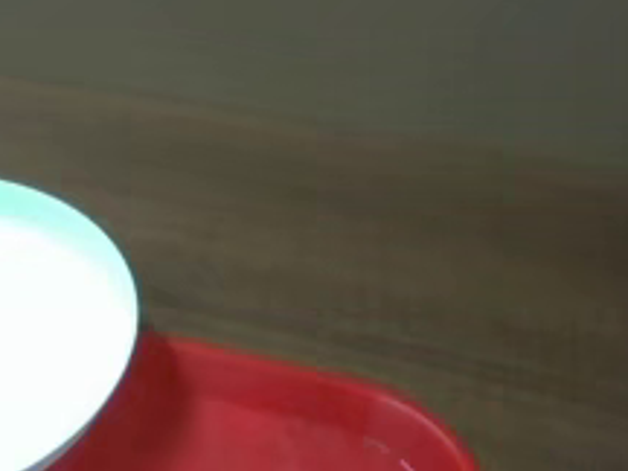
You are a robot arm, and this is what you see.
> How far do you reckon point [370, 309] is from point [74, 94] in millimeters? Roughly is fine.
288 mm
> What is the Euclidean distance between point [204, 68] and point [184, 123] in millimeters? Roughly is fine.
42 mm
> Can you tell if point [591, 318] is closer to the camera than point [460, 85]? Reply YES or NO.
YES
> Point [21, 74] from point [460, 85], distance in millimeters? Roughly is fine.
294 mm
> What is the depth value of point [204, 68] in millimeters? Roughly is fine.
620 mm
